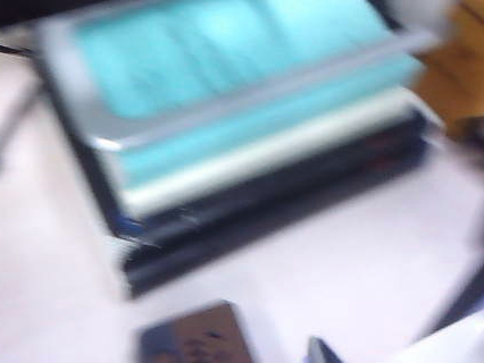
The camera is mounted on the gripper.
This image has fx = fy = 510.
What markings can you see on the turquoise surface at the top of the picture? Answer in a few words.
Dark, blurry streaks

how much to nudge the hand left or right for the small dark card located at (202, 359)
Roughly is fine. Reply in plain English.
Just about 13 mm to the right.

how much further does the gripper need to advance to be level with the small dark card located at (202, 359)
Roughly is fine. Reply in plain English.
154 mm along the approach axis.

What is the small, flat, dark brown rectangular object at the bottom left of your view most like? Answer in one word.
Card

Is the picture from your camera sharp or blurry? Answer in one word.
Blurry

